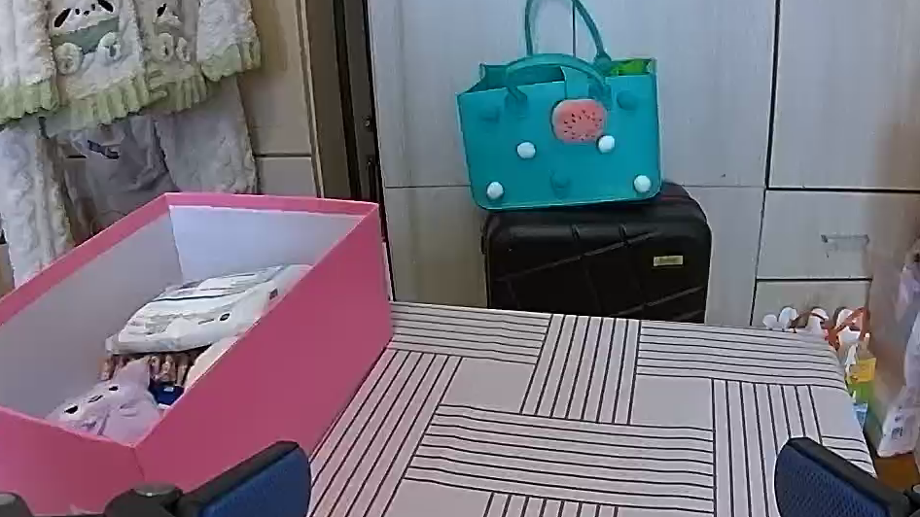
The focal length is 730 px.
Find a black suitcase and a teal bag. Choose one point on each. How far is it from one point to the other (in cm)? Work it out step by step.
Black suitcase: at (616, 257), depth: about 110.2 cm
Teal bag: at (556, 129), depth: about 104.7 cm
Difference in the image plane: about 20.5 cm
Depth difference = 110.2 - 104.7 = 5.5 cm
Total distance = sqrt(difference in the image plane^2 + depth difference^2) = sqrt(20.5^2 + 5.5^2) = 21.2 cm
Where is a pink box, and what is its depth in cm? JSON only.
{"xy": [38, 345], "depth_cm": 41.0}
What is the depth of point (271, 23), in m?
1.28
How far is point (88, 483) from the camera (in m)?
0.28
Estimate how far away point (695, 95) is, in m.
1.21
